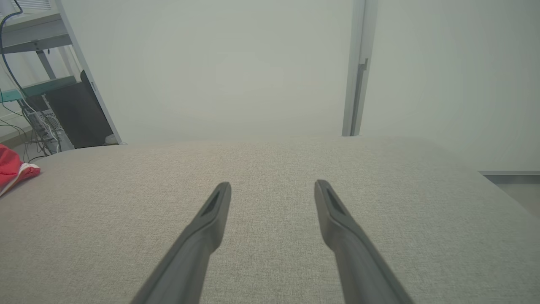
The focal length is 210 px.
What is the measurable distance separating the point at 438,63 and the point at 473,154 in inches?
15.71

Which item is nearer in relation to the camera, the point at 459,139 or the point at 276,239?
the point at 276,239

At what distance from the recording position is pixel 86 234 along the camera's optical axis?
10.68 inches

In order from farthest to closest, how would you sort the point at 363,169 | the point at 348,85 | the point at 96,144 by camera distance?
the point at 96,144 → the point at 348,85 → the point at 363,169

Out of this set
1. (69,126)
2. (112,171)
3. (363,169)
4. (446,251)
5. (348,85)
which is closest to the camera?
(446,251)

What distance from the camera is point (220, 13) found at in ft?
2.08

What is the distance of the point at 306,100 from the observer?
0.74 metres

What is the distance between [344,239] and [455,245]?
242 mm

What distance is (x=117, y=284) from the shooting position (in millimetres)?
216

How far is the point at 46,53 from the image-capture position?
4.654 feet

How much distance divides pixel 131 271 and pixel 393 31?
32.70 inches

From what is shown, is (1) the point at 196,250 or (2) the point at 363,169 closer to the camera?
(1) the point at 196,250

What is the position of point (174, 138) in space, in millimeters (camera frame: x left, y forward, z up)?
(409, 891, 132)

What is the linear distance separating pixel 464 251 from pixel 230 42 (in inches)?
29.90

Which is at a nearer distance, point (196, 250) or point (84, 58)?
point (196, 250)

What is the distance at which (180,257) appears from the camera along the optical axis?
6.5 centimetres

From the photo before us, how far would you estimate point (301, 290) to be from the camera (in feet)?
0.66

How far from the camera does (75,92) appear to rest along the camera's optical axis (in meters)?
1.39

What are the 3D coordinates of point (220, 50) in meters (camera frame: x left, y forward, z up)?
(0.166, 0.689, 0.397)

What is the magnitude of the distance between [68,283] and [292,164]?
0.34 meters

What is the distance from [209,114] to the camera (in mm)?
812

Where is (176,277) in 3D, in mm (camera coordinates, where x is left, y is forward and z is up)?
(27, 60, -31)

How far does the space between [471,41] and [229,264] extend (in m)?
0.89
